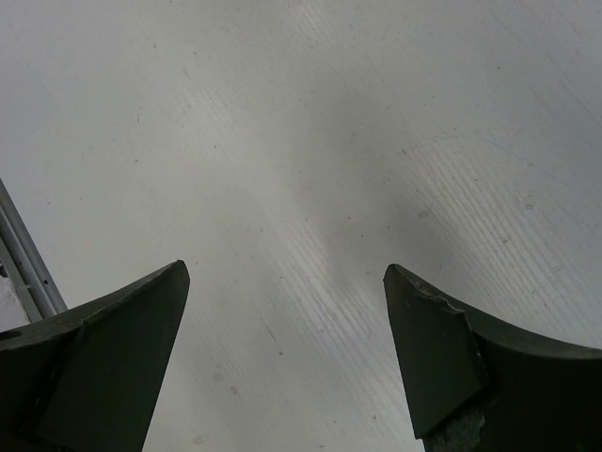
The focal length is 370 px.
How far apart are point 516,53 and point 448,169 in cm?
7.2

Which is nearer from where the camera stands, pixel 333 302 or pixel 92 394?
pixel 92 394

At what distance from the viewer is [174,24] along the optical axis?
10.80 inches

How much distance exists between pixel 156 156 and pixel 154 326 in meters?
0.198

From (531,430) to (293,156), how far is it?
0.683 ft

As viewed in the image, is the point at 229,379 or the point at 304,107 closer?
the point at 304,107

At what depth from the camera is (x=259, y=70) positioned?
253mm

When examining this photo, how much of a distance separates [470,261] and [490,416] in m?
0.158

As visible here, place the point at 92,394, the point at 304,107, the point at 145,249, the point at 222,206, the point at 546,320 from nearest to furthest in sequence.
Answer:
the point at 92,394 < the point at 546,320 < the point at 304,107 < the point at 222,206 < the point at 145,249

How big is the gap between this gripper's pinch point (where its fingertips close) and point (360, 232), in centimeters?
9.6

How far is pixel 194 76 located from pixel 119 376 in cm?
23.4

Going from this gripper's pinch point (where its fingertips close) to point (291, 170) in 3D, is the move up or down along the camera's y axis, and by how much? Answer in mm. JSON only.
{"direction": "up", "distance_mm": 57}

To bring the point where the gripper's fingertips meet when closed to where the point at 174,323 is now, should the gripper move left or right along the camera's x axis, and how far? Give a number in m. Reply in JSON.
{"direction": "left", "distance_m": 0.040}

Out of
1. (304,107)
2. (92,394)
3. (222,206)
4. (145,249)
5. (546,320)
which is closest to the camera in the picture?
(92,394)

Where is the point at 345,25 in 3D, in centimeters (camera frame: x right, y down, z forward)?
(2.8, -13.1, 23.3)

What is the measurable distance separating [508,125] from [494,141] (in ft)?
0.036

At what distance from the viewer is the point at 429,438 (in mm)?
101

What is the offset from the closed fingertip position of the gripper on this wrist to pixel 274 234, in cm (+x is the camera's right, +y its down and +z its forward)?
(-1.2, -1.4, 10.2)

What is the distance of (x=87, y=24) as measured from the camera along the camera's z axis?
0.991 ft

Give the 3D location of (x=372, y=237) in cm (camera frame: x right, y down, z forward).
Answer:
(4.5, 0.4, 23.1)

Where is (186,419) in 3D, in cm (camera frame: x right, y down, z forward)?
(-8.8, 14.3, 27.9)

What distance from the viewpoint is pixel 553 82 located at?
0.646 feet

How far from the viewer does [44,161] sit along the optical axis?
0.322 meters

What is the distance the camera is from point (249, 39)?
25.4 cm

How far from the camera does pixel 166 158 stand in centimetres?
27.9

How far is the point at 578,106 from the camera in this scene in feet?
0.635

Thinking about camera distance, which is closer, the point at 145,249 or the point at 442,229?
the point at 442,229
